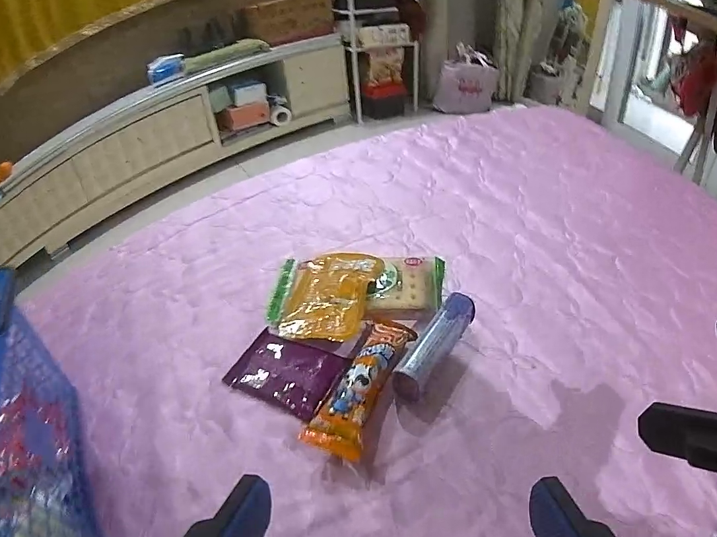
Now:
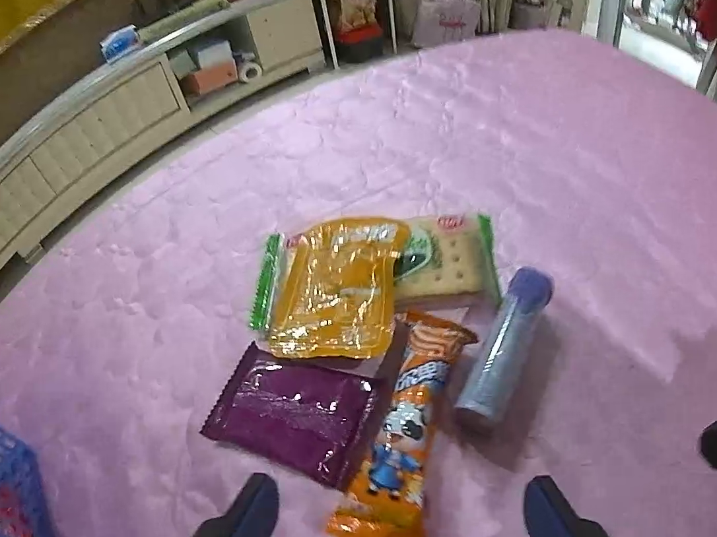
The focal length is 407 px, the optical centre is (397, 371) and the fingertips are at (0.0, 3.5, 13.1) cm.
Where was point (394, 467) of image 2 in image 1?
[347, 400]
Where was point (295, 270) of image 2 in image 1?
[302, 284]
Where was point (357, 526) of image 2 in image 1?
[318, 436]
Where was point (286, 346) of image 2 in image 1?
[289, 331]
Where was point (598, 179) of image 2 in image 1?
[540, 237]
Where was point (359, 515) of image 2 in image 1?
[320, 429]
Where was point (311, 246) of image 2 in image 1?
[315, 269]
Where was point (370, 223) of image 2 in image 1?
[357, 258]
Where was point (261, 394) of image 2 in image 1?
[267, 361]
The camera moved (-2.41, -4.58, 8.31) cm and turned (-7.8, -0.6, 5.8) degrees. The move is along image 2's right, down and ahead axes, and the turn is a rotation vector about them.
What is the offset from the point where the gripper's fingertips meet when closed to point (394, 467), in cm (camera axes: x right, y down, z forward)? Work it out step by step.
Match in image 1: (347, 400)
Lens distortion: small
Corrected for the turn = (347, 400) rotated by (7.8, 0.6, -5.8) degrees = (352, 349)
Shift in y = 349 - 467 = -118 px
Pixels from centre = 349 - 371 = -22 px
Depth = (focal length * move down - pixels from centre * move ahead) / shift = (407 * (-4.58) - (-22) * 8.31) / (-118) = (-1864.06 - (-182.82)) / (-118) = -1681.24 / (-118) = 14.2 cm
Right of the camera = (x - centre x) * depth / focal length = (394 - 397) * 14.2 / 407 = -0.1 cm
Down from the camera = (y - centre y) * depth / focal length = (467 - 371) * 14.2 / 407 = 3.3 cm
From the fingertips = (right, down, depth) - fingertips = (-0.1, 3.3, 14.2) - (0.0, 3.5, 13.1) = (-0.1, -0.2, 1.1) cm
Would the fingertips close on that exact spot? maybe
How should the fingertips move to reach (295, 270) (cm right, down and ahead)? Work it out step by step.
Match in image 1: (302, 284)
Lens distortion: small
Corrected for the turn = (302, 284) rotated by (7.8, 0.6, -5.8) degrees = (292, 235)
Shift in y = 235 - 270 = -35 px
Pixels from centre = 235 - 371 = -136 px
Depth = (focal length * move down - pixels from centre * move ahead) / shift = (407 * (-4.58) - (-136) * 8.31) / (-35) = (-1864.06 - (-1130.16)) / (-35) = -733.9 / (-35) = 21.0 cm
Right of the camera: about -5.5 cm
Down from the camera: about -5.4 cm
From the fingertips = (right, down, depth) - fingertips = (-5.5, -5.4, 21.0) - (0.0, 3.5, 13.1) = (-5.5, -8.9, 7.9) cm
Would the fingertips close on that exact spot? no
